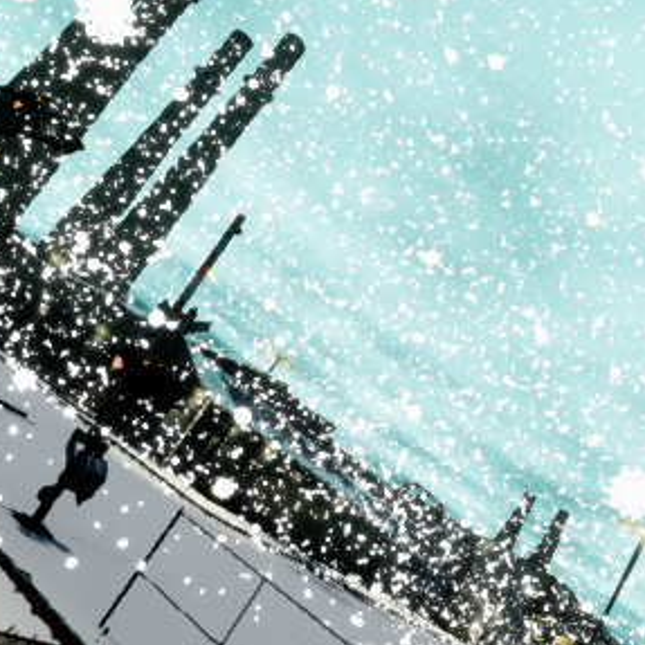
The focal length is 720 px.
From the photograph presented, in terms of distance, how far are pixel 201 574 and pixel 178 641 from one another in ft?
31.3

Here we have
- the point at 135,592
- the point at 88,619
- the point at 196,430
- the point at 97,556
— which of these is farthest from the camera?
the point at 196,430

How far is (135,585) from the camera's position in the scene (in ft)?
48.0

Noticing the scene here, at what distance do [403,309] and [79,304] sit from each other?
55165 millimetres

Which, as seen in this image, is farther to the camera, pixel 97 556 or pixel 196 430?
pixel 196 430

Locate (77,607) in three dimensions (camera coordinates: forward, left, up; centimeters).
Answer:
(1121, 363, -433)

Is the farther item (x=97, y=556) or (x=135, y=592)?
(x=97, y=556)

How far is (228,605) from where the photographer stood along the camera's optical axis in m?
18.3

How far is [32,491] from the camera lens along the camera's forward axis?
18.7 metres

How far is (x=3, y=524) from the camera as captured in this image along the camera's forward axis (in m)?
13.1

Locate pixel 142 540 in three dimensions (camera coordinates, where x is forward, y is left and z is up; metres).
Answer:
(21.42, 5.10, -6.38)

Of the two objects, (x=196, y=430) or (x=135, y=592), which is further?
(x=196, y=430)

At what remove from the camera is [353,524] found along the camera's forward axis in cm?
4665

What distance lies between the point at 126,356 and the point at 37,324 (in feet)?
168

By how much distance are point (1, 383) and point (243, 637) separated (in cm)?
2791

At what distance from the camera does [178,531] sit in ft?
90.6

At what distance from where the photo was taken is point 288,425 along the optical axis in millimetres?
61689

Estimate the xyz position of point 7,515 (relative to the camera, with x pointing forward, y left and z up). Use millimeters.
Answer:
(13874, 5707, -3598)

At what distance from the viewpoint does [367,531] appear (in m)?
47.5

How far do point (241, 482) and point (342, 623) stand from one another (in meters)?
22.8

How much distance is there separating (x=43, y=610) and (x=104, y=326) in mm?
49648

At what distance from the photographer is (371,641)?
3174cm

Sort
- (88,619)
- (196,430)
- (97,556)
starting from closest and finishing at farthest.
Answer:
(88,619) < (97,556) < (196,430)
